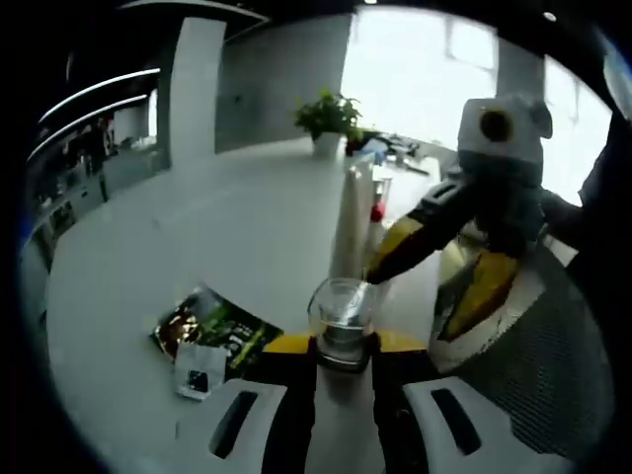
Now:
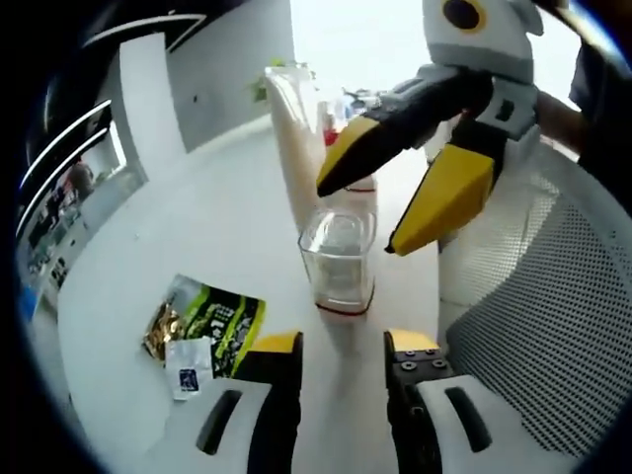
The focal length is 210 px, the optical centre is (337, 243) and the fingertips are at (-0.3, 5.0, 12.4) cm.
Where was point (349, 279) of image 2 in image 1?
[350, 343]
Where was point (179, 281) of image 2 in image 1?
[200, 289]
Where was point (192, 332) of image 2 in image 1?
[208, 340]
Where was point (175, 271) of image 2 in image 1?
[194, 274]
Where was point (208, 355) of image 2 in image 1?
[223, 365]
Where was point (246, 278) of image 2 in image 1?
[266, 303]
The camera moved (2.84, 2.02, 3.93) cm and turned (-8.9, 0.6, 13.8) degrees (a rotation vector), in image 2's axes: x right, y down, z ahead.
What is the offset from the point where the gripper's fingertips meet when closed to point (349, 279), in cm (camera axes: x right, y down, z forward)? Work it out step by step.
In image 1: (350, 343)
Lens distortion: too large to triangulate
Depth by eye ≈ 12.7 cm
Right of the camera = (x - centre x) * depth / focal length = (349 - 337) * 12.7 / 210 = 0.7 cm
Down from the camera = (y - centre y) * depth / focal length = (279 - 243) * 12.7 / 210 = 2.2 cm
From the fingertips = (right, down, depth) - fingertips = (0.7, 2.2, 12.7) - (-0.3, 5.0, 12.4) = (1.0, -2.8, 0.3) cm
If I closed now, would that point be between the fingertips? no
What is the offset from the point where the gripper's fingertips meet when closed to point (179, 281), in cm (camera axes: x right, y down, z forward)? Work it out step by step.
In image 1: (200, 289)
Lens distortion: too large to triangulate
Depth by eye ≈ 21.5 cm
Right of the camera ≈ -20.7 cm
Down from the camera ≈ 5.1 cm
From the fingertips = (right, down, depth) - fingertips = (-20.7, 5.1, 21.5) - (-0.3, 5.0, 12.4) = (-20.4, 0.1, 9.1) cm
If I closed now, would that point be between the fingertips? no
